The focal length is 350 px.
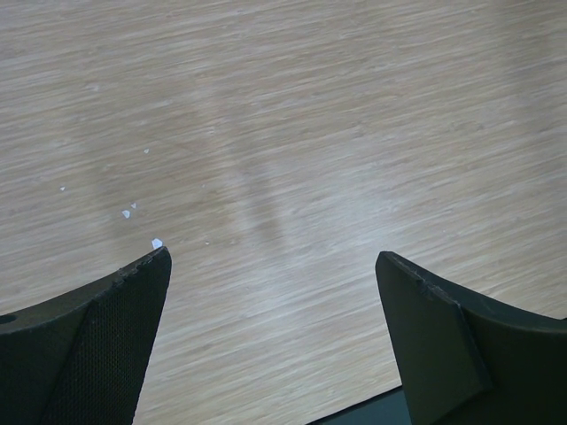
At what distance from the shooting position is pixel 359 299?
365 mm

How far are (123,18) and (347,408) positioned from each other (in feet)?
1.466

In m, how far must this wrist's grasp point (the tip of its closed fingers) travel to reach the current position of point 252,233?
0.197

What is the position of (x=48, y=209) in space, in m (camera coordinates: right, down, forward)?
(-0.214, -0.005, 0.312)

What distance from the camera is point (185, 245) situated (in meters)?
0.334

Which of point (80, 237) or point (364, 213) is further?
point (364, 213)

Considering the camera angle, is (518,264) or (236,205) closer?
(236,205)

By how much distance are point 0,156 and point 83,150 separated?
0.069m

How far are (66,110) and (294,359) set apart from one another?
32.3 centimetres

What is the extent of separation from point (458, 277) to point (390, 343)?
106 millimetres

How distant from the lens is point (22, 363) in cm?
6.4

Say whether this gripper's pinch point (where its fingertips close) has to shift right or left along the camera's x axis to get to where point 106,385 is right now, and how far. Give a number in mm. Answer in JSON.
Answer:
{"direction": "left", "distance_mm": 45}

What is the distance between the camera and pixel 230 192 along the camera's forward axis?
1.115ft

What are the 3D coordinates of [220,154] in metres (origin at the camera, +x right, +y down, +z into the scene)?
(-0.062, -0.058, 0.337)

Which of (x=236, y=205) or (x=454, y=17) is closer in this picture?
(x=236, y=205)

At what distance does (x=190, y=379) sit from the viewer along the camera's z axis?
33.8cm

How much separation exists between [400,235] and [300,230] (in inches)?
4.32

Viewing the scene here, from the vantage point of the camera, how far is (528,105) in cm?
39.4

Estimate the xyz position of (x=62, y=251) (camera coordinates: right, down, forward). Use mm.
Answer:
(-203, 33, 315)

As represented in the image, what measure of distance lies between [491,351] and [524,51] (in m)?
0.446

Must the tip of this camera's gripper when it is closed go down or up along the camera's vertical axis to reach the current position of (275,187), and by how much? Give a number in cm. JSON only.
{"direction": "up", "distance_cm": 4.5}

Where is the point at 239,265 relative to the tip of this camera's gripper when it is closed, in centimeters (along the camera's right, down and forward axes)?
(-4.1, 3.2, 19.4)

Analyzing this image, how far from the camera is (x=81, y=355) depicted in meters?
0.082

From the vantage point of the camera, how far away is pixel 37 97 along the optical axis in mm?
308

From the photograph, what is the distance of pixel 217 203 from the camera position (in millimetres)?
338
